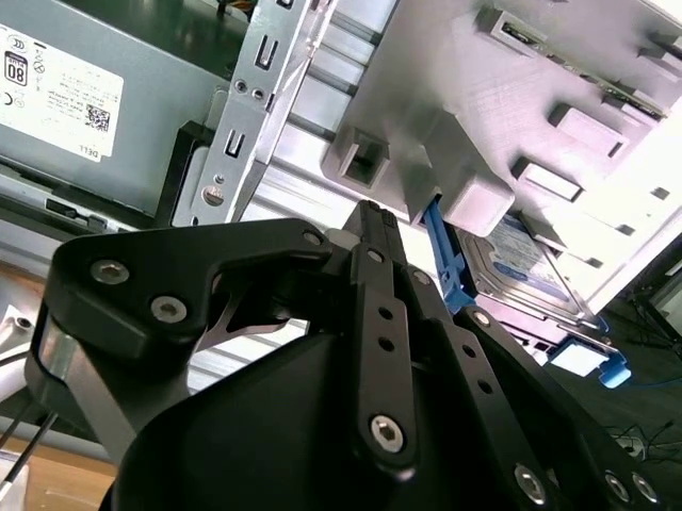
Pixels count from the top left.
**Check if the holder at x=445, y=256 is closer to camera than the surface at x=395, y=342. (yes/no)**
no

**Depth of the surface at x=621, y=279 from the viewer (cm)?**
40.5 cm

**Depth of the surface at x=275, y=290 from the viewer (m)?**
0.109 m

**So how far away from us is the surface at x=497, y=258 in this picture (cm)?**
26.9 cm

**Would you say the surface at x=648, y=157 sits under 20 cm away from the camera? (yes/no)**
no

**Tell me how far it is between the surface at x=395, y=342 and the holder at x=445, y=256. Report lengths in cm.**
19.2 cm

